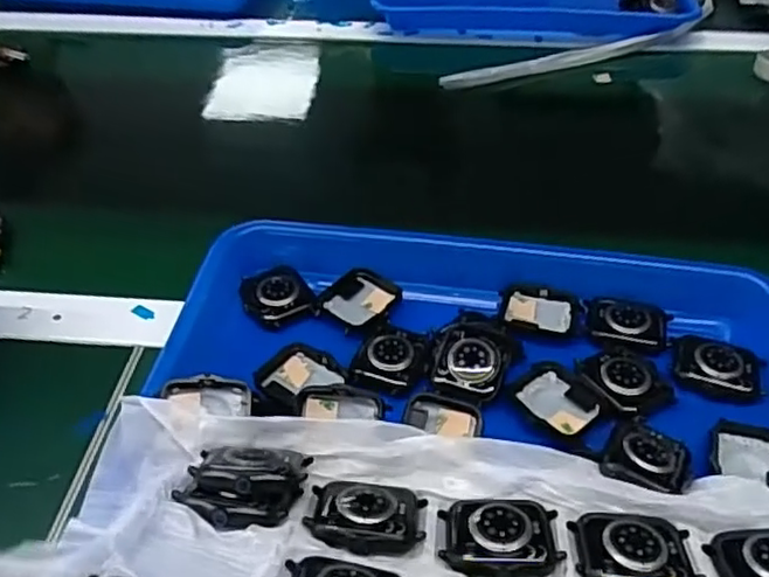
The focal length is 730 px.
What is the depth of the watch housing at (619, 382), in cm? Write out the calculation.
Edges: (599, 352), (659, 409)
Real size ≈ 4.3 cm
Size in the image = √((659 - 599)² + (409 - 352)²) = 83 px
Distance = focal length × real size / size in the image = 730 × 4.3 / 83 = 37.8 cm
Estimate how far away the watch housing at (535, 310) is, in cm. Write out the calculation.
Edges: (501, 301), (578, 317)
Real size ≈ 4.4 cm
Size in the image = √((578 - 501)² + (317 - 301)²) = 79 px
Distance = focal length × real size / size in the image = 730 × 4.4 / 79 = 40.7 cm
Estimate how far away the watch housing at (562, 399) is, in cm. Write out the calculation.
Edges: (526, 374), (589, 426)
Real size ≈ 4.1 cm
Size in the image = √((589 - 526)² + (426 - 374)²) = 82 px
Distance = focal length × real size / size in the image = 730 × 4.1 / 82 = 36.5 cm
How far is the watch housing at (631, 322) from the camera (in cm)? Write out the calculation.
Edges: (585, 315), (667, 332)
Real size ≈ 4.6 cm
Size in the image = √((667 - 585)² + (332 - 315)²) = 84 px
Distance = focal length × real size / size in the image = 730 × 4.6 / 84 = 40.0 cm
